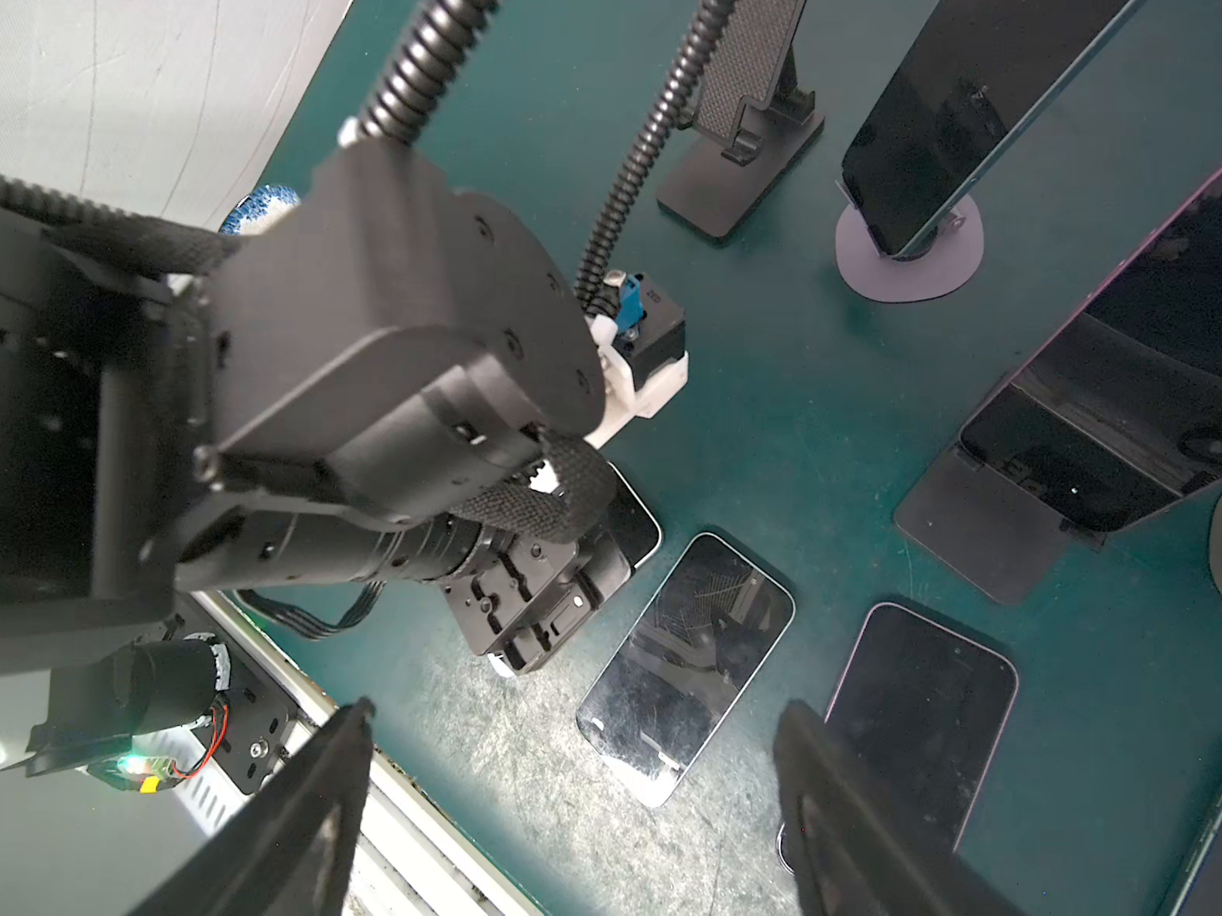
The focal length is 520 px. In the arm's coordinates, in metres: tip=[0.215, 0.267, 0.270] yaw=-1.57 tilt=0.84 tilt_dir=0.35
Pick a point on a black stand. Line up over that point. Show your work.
Black stand: at (985, 526)
Going straight down, the gripper lands at: (712, 647)
Gap right in the image ~ 0.150 m
Gap up in the image ~ 0.061 m
Image right, in the arm's axes = (cos(yaw), sin(yaw)) = (cos(-1.57), sin(-1.57)) = (0.001, -1.000)
Image up, in the arm's axes = (-sin(yaw), cos(yaw)) = (1.000, 0.001)
Move = gap right * image right + gap up * image up = 0.150 * (0.001, -1.000) + 0.061 * (1.000, 0.001) = (0.061, -0.150) m
Goal = tip + move = (0.215, 0.267) + (0.061, -0.150) = (0.276, 0.117) m
Length of the move = sqrt(0.061**2 + (-0.150)**2) = 0.162 m
Lined up before moving (within 0.02 m)? 0.162 >= 0.02, so no
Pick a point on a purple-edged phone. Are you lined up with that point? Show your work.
Purple-edged phone: at (1128, 350)
Going straight down, the gripper lands at: (712, 647)
Gap right in the image ~ 0.169 m
Gap up in the image ~ 0.105 m
Image right, in the arm's axes = (cos(yaw), sin(yaw)) = (cos(-1.57), sin(-1.57)) = (0.001, -1.000)
Image up, in the arm's axes = (-sin(yaw), cos(yaw)) = (1.000, 0.001)
Move = gap right * image right + gap up * image up = 0.169 * (0.001, -1.000) + 0.105 * (1.000, 0.001) = (0.105, -0.169) m
Goal = tip + move = (0.215, 0.267) + (0.105, -0.169) = (0.320, 0.098) m
Length of the move = sqrt(0.105**2 + (-0.169)**2) = 0.199 m
Lined up (within 0.02 m)? 0.199 >= 0.02, so no
